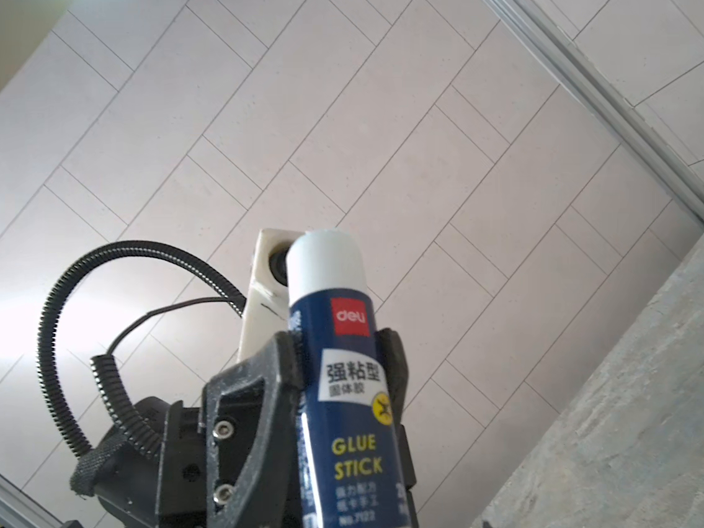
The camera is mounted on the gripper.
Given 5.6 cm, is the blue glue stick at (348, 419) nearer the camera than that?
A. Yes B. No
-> B
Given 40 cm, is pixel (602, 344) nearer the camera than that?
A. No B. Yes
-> A
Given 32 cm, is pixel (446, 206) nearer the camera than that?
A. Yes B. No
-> B
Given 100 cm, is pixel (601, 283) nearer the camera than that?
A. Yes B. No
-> A
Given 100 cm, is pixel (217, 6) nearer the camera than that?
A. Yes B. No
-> A
